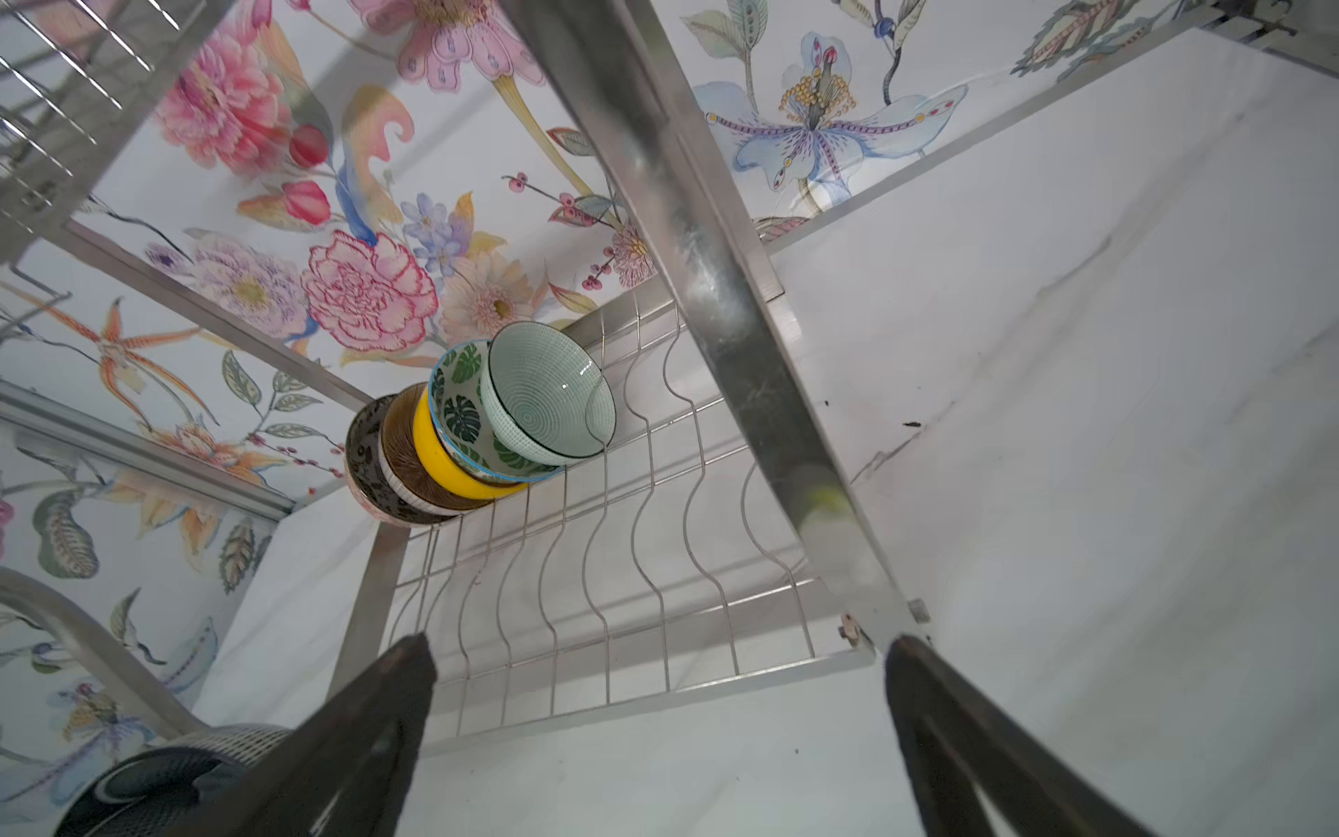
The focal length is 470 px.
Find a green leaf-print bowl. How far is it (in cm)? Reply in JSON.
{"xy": [462, 425], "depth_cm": 33.1}
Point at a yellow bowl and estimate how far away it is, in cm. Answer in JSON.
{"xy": [443, 469], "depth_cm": 33.3}
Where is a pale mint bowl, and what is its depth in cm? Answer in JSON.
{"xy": [569, 405], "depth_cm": 37.9}
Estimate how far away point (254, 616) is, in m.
0.591
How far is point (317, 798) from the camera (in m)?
0.066
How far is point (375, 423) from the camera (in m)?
0.375
